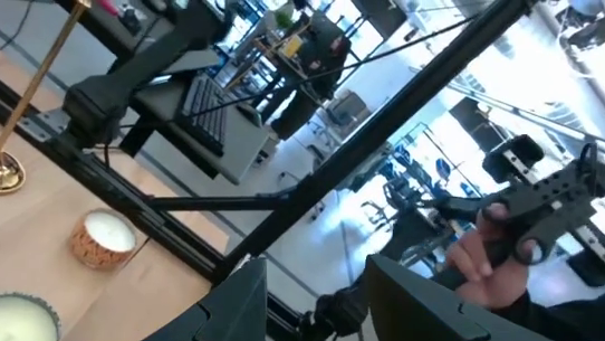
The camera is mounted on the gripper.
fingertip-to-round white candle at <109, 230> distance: 0.325 metres
